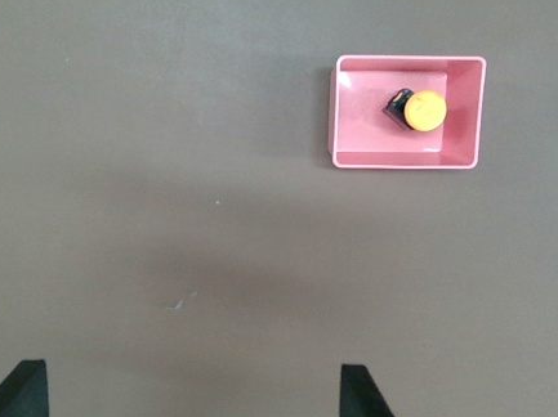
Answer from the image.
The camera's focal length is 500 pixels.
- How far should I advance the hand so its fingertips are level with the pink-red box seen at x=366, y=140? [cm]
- 40.1 cm ahead.
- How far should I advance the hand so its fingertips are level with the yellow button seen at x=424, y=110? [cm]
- 31.8 cm ahead.
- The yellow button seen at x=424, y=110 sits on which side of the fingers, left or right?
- Should be right.
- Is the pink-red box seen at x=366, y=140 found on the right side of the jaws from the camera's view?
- yes
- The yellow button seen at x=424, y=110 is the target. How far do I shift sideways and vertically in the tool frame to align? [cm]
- The gripper should go 19.6 cm to the right and 10.4 cm up.
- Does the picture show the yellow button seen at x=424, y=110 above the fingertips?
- Yes.
